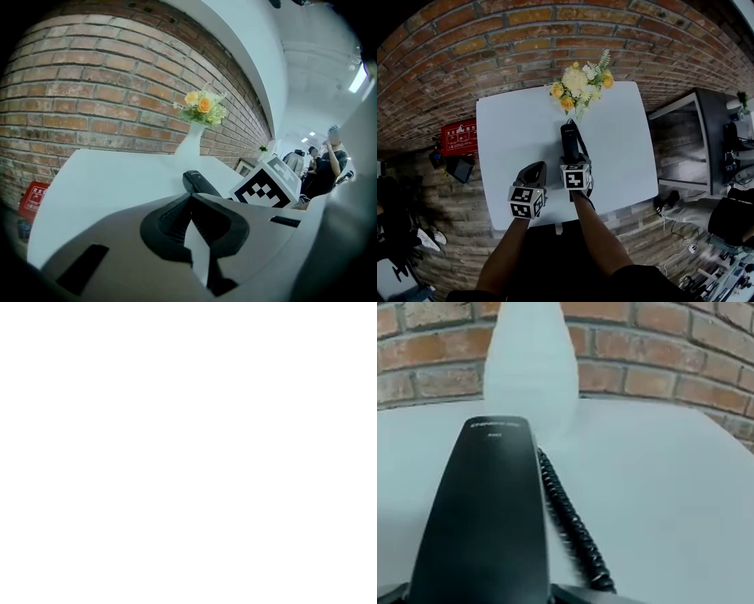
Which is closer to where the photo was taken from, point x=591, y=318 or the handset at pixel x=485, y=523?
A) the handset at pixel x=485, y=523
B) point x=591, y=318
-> A
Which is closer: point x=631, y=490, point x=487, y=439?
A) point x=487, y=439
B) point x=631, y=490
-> A
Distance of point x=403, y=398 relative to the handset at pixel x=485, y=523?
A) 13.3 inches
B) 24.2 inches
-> A
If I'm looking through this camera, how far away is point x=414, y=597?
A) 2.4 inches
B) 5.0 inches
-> A
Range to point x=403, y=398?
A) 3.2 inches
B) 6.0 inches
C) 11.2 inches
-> C
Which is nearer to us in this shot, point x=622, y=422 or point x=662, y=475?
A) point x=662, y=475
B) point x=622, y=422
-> A
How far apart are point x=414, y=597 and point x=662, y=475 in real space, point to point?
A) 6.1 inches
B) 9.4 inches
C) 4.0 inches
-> B
